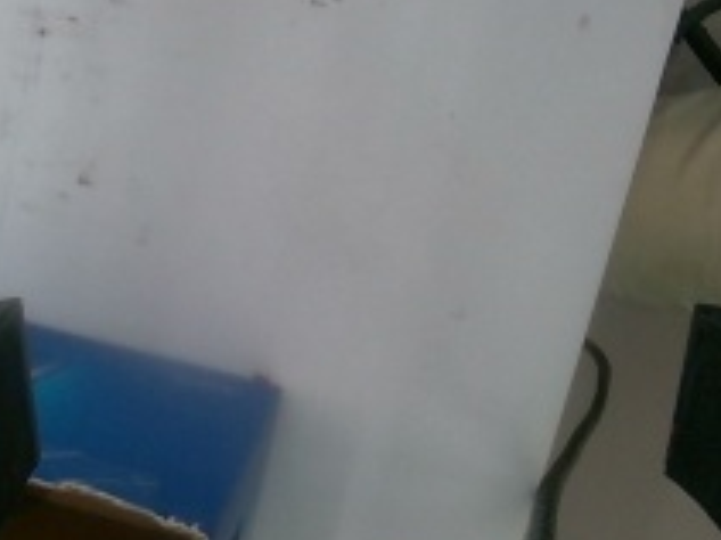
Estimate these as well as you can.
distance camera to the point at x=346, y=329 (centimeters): 36.8
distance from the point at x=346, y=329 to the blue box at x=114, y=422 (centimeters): 13.0
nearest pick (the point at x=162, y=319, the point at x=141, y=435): point at x=141, y=435
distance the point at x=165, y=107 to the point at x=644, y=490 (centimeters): 90.0
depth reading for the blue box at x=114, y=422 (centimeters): 27.5
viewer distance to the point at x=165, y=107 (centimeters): 35.8
